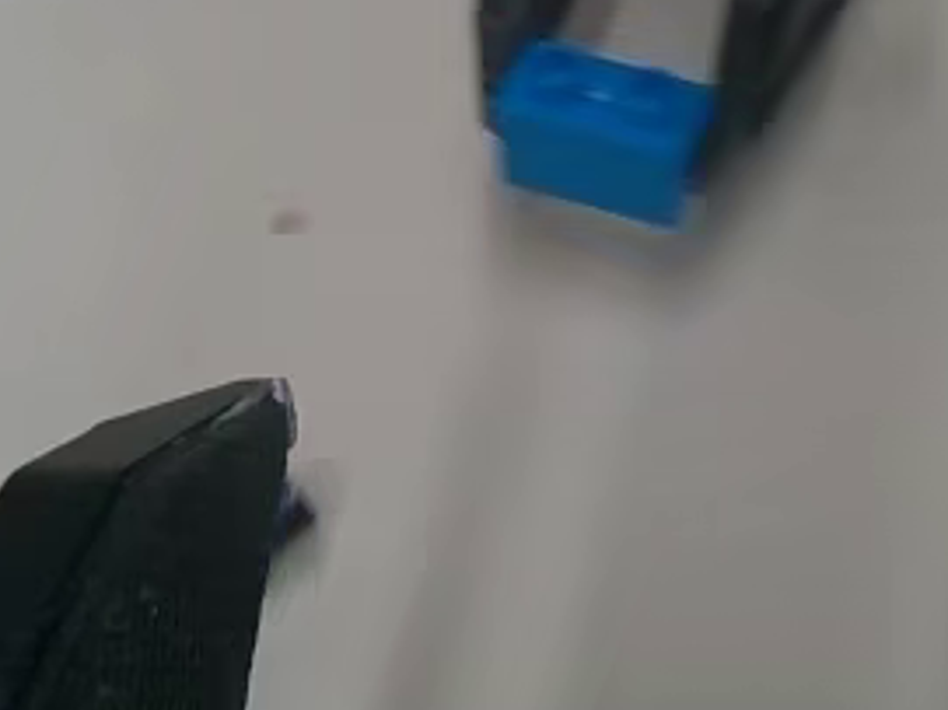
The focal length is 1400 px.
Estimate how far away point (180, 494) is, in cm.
8.2
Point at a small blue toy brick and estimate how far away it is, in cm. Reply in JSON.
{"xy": [599, 131], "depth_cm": 22.7}
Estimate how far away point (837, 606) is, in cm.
21.2
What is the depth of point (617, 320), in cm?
24.2
